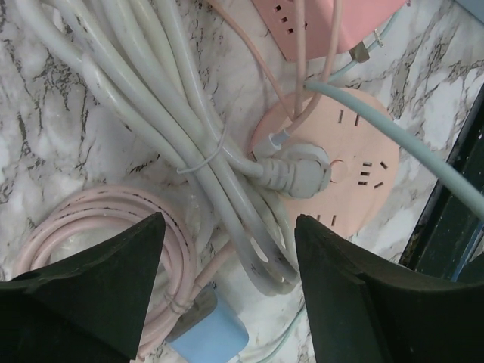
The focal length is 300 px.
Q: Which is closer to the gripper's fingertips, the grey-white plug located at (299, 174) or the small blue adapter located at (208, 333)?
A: the grey-white plug
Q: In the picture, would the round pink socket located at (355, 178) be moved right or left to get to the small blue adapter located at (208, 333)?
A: left
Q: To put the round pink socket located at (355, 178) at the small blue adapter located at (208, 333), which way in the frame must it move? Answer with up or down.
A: down
